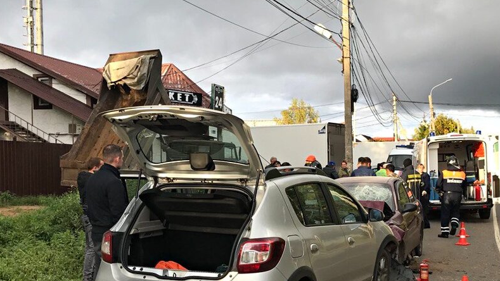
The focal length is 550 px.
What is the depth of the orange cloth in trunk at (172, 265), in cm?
467.2
